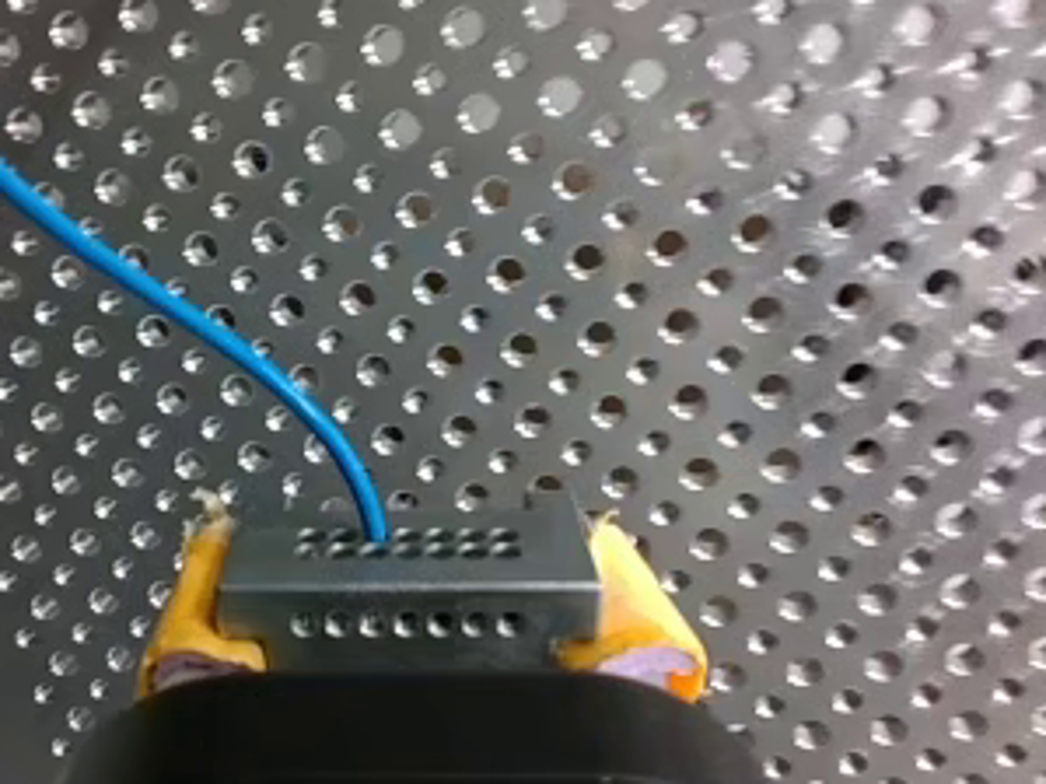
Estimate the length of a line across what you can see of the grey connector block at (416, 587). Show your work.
Physical size ≈ 4.0 cm
Edges: (221, 597), (594, 578)
Size in pixels = √((594 - 221)² + (597 - 578)²) = 373 px
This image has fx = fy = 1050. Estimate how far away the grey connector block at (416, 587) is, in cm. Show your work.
Depth = focal length · physical size / size in pixels = 1050 · 4.0 / 373 = 11.3 cm
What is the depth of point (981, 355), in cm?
25.4
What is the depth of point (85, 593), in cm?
32.5
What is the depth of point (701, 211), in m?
0.257
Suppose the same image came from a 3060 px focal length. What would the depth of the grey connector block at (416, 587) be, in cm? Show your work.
Depth = focal length · physical size / size in pixels = 3060 · 4.0 / 373 = 32.8 cm
